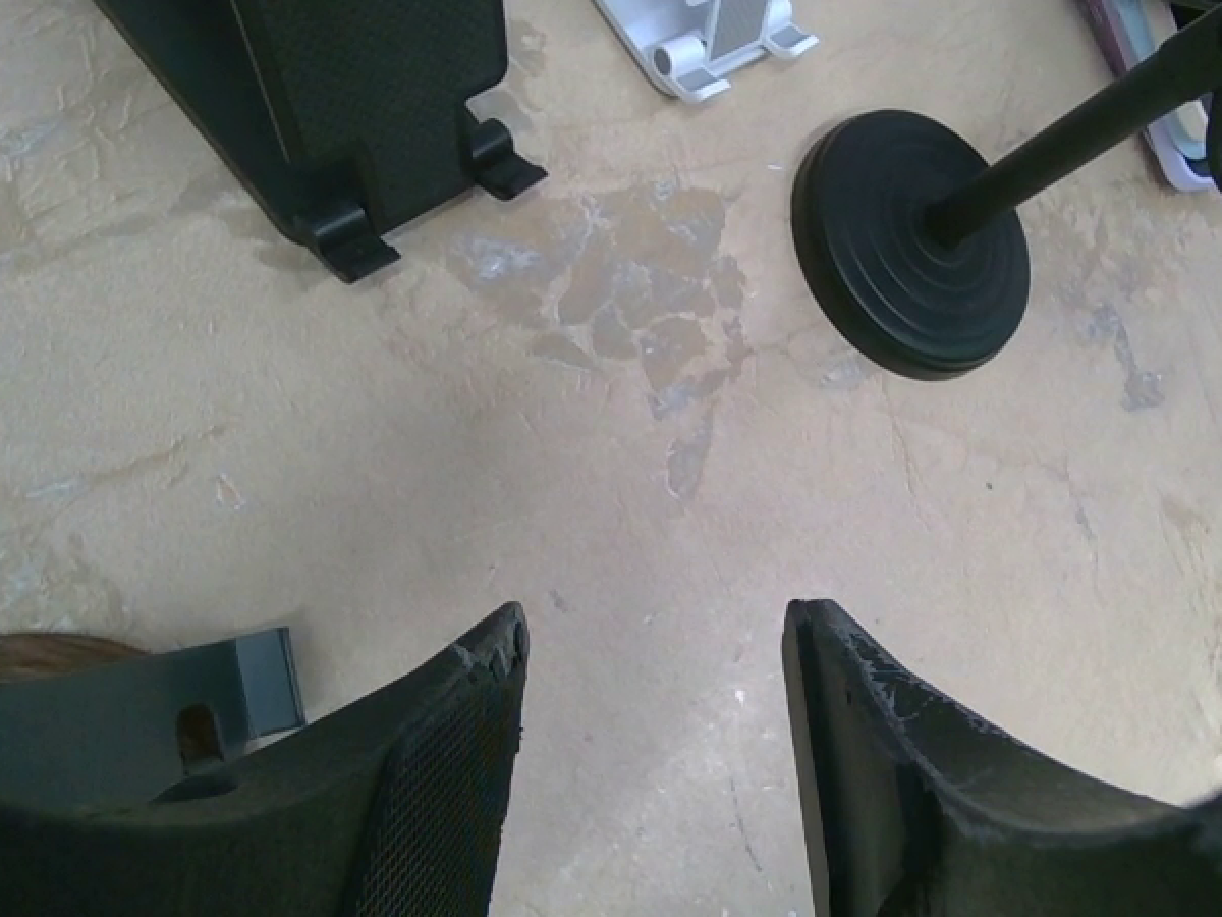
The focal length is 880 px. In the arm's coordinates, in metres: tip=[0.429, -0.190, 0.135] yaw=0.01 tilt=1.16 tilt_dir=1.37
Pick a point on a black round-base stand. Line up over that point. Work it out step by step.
Black round-base stand: pixel (919, 300)
Where the gripper would land: (510, 664)
Gap right in the image ~ 0.143 m
Gap up in the image ~ 0.140 m
Image right, in the arm's axes = (cos(yaw), sin(yaw)) = (cos(0.01), sin(0.01)) = (1.000, 0.010)
Image up, in the arm's axes = (-sin(yaw), cos(yaw)) = (-0.010, 1.000)
Move = gap right * image right + gap up * image up = 0.143 * (1.000, 0.010) + 0.140 * (-0.010, 1.000) = (0.142, 0.141) m
Goal = tip + move = (0.429, -0.190) + (0.142, 0.141) = (0.571, -0.049) m
Length of the move = sqrt(0.142**2 + 0.141**2) = 0.200 m
Already lined up (within 0.02 m)? 0.200 >= 0.02, so no
